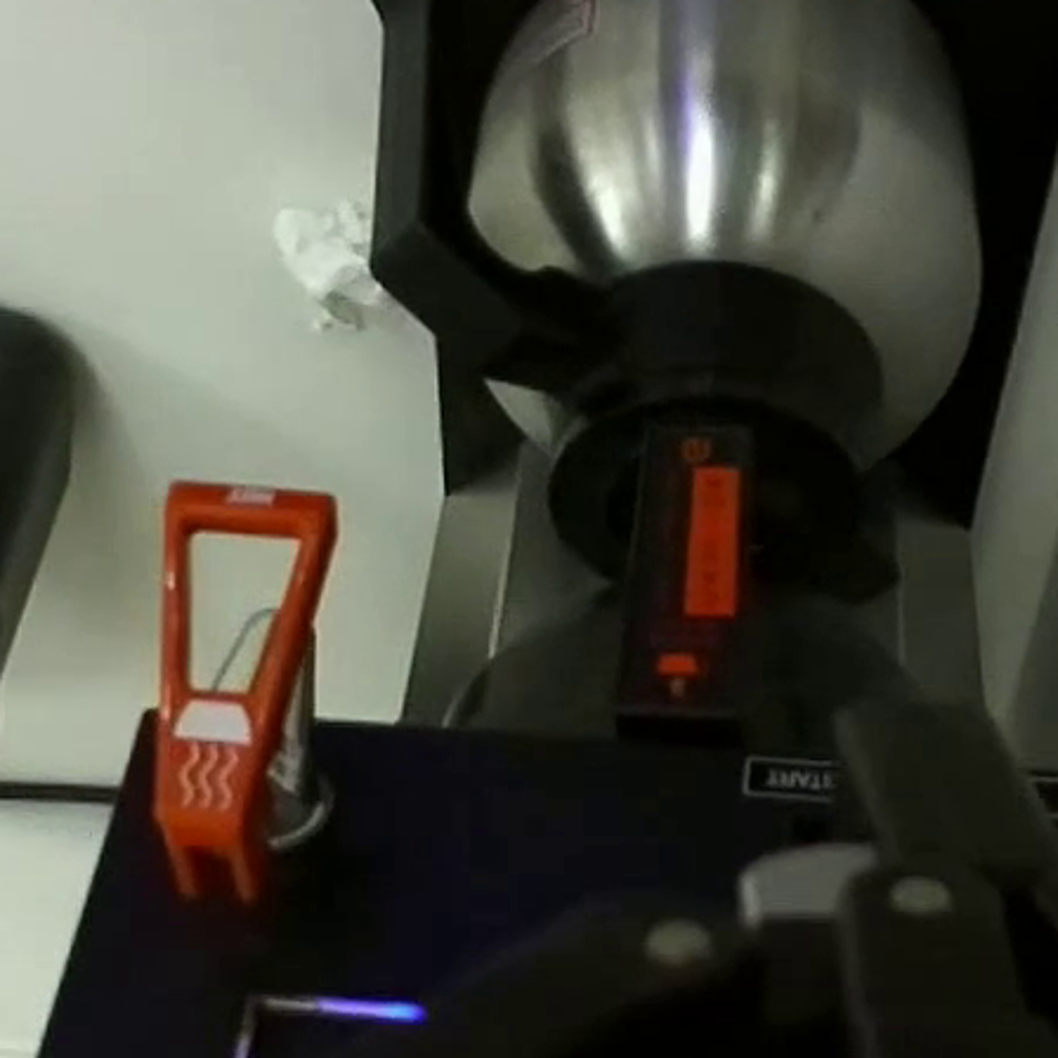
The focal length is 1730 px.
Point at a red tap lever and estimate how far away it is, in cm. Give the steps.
Pixel: (232, 738)
Endpoints: (161, 688), (307, 698)
Size in pixels = sqrt((307 - 161)^2 + (698 - 688)^2) = 146 px
True size: about 2.3 cm
Distance = focal length * true size / size in pixels = 1730 * 2.3 / 146 = 27.3 cm
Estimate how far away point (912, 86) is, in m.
0.54
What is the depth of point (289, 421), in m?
0.73
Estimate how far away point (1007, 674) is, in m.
0.81
